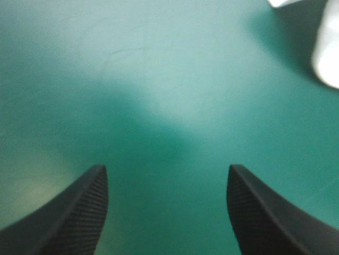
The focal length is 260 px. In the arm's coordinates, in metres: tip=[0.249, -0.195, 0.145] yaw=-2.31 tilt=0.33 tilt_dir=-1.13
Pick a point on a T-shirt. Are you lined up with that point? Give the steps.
T-shirt: pixel (329, 53)
Spot straight below the gripper: (156, 152)
Offset right in the image ≈ 0.128 m
Offset up in the image ≈ 0.068 m
Image right, in the arm's axes = (cos(yaw), sin(yaw)) = (cos(-2.31), sin(-2.31)) = (-0.674, -0.739)
Image up, in the arm's axes = (-sin(yaw), cos(yaw)) = (0.739, -0.674)
Move = offset right × image right + offset up × image up = 0.128 × (-0.674, -0.739) + 0.068 × (0.739, -0.674) = (-0.036, -0.140) m
Target = tip + move = (0.249, -0.195) + (-0.036, -0.140) = (0.213, -0.335) m
Distance to move = √((-0.036)² + (-0.140)²) = 0.145 m
Lined up (within 0.02 m)? 0.145 ≥ 0.02, so no
